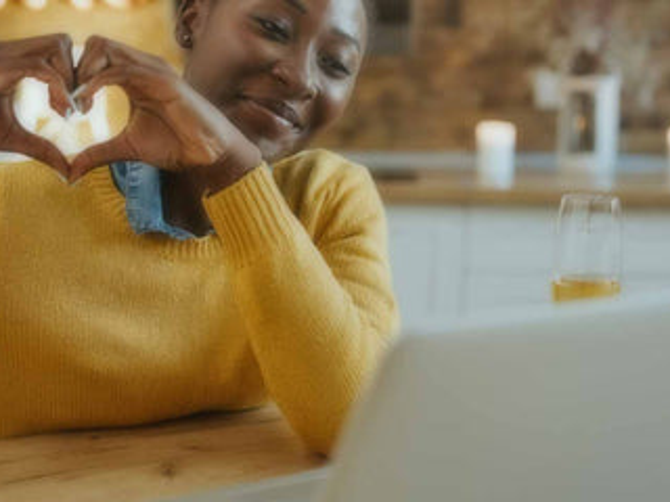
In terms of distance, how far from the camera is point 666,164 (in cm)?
318

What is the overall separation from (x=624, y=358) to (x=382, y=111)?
269 cm

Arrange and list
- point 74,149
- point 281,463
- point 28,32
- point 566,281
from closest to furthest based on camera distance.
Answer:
point 281,463, point 566,281, point 74,149, point 28,32

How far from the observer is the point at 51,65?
2.55 ft

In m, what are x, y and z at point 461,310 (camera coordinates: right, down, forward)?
(0.30, 0.14, 2.60)

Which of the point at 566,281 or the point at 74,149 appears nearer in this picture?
the point at 566,281

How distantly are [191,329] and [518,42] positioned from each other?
7.57 feet

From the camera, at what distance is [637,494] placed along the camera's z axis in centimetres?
59

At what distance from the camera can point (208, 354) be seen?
1006 millimetres

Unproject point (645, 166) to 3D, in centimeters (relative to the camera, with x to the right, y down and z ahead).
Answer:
(88, -24, 316)

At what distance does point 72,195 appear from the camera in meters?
1.00

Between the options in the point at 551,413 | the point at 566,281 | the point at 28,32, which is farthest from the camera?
the point at 28,32

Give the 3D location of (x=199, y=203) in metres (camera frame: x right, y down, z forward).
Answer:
(-0.13, -0.05, 1.07)

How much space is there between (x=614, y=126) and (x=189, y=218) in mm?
2197

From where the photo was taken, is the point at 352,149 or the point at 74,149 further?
the point at 352,149

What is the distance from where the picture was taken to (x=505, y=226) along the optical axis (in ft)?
8.37

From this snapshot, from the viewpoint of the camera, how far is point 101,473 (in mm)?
802

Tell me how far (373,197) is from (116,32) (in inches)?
78.4

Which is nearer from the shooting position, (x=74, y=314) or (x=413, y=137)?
(x=74, y=314)

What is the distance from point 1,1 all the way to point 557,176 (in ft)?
5.17

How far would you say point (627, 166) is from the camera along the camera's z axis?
316cm

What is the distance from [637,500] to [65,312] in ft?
1.83

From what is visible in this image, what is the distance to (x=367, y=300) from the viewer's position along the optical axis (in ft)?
3.40
